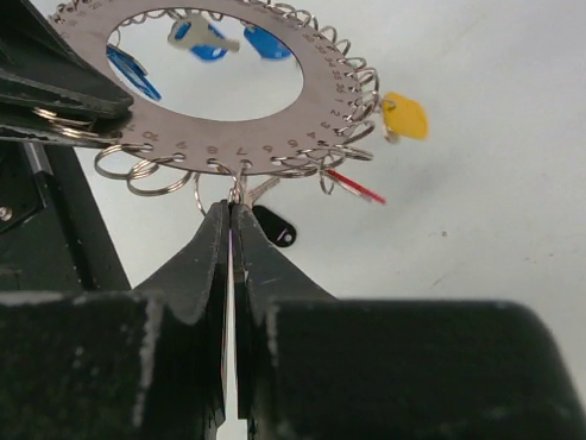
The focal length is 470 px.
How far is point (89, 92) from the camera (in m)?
0.159
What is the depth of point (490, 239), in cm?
34.7
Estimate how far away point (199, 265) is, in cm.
9.3
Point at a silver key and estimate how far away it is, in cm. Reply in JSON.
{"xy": [199, 35], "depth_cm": 23.8}
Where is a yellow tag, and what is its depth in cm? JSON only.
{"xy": [404, 118], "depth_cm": 40.0}
